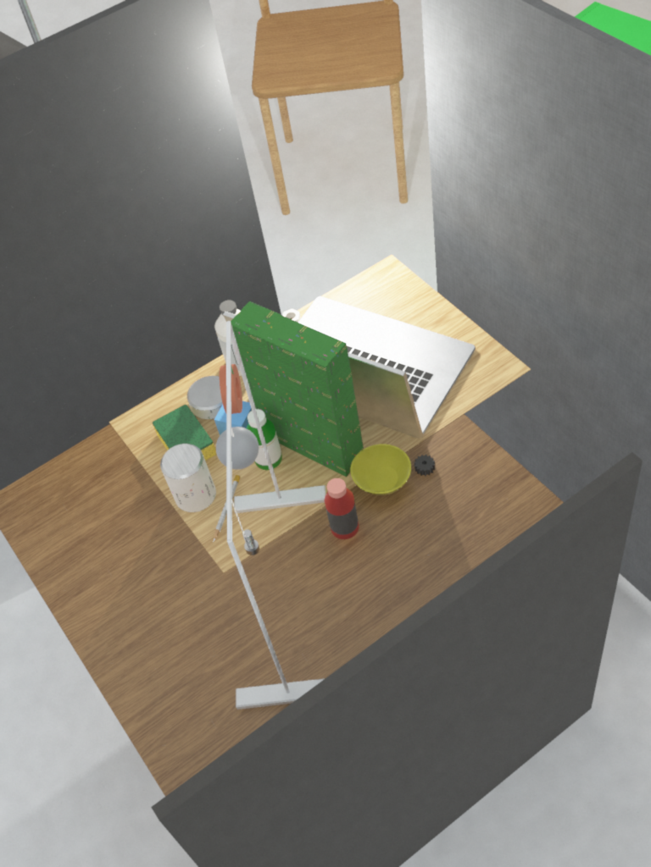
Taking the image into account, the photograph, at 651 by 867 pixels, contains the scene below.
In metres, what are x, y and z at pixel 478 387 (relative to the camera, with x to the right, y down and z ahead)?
(0.282, -0.085, 1.846)

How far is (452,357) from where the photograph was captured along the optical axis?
6.177ft

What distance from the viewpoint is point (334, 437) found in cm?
167.8

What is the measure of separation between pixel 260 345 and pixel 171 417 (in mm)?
321

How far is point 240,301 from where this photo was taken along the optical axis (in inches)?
90.50

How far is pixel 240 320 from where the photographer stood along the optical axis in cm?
161.3

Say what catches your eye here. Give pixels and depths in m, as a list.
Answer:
- can [188,477]: 1.674 m
- bolt [250,543]: 1.307 m

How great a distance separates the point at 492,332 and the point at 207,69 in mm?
807

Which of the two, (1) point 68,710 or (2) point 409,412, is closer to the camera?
(2) point 409,412

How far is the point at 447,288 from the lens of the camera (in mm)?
2246

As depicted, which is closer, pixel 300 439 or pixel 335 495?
pixel 335 495

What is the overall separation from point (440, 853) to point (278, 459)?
869 mm

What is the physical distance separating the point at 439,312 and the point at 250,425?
49.3 centimetres

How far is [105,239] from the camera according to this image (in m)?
1.966

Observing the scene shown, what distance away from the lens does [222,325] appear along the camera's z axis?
6.075ft

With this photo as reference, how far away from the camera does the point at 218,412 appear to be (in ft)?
5.961

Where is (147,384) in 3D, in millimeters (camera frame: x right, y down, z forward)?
(-405, -111, 2285)

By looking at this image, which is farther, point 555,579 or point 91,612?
point 91,612
